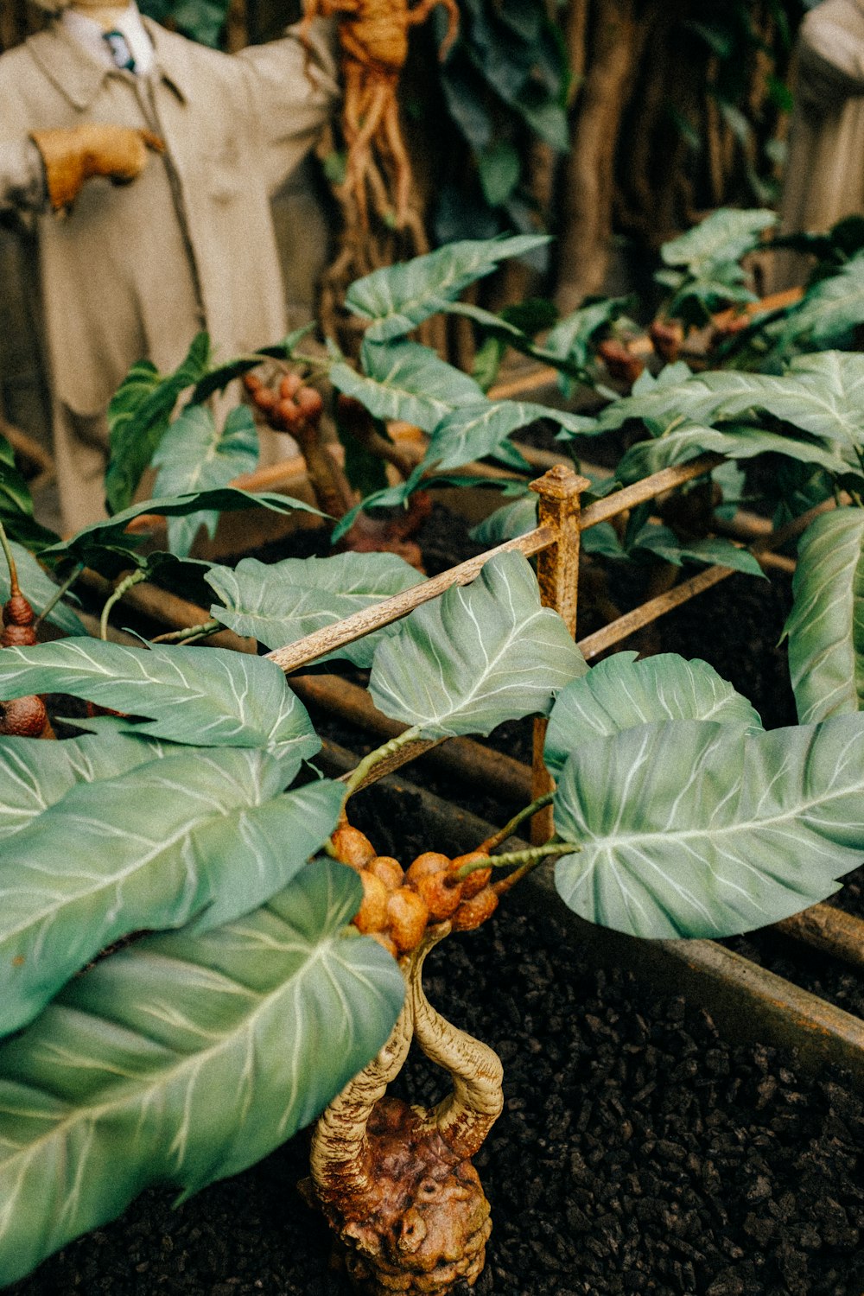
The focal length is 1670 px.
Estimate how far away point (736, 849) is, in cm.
131.2
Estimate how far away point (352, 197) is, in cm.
306.7
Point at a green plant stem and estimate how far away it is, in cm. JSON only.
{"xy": [519, 857], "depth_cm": 133.5}
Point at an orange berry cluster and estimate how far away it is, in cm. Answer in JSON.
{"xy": [414, 892], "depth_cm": 131.2}
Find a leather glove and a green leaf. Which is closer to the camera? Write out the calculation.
Leather glove: pixel (91, 157), depth ≈ 232.7 cm
Green leaf: pixel (123, 546), depth ≈ 172.5 cm
Comparison: 172.5 < 232.7
Answer: green leaf
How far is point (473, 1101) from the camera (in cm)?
145.9
